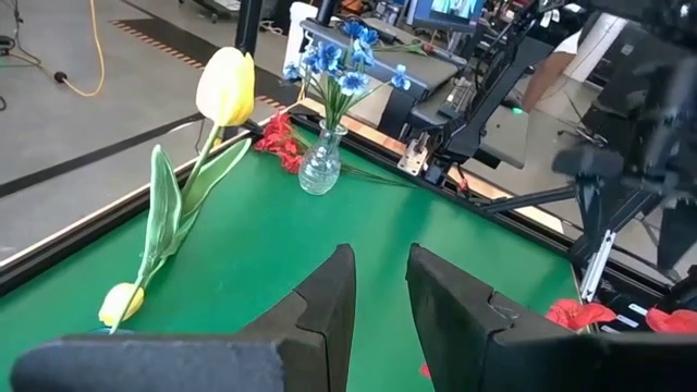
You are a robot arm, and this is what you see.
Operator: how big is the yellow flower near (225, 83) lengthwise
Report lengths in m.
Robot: 0.04 m
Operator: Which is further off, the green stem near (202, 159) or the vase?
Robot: the vase
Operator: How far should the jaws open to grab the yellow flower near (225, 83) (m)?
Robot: 0.03 m
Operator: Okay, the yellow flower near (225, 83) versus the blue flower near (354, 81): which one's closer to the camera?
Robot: the yellow flower
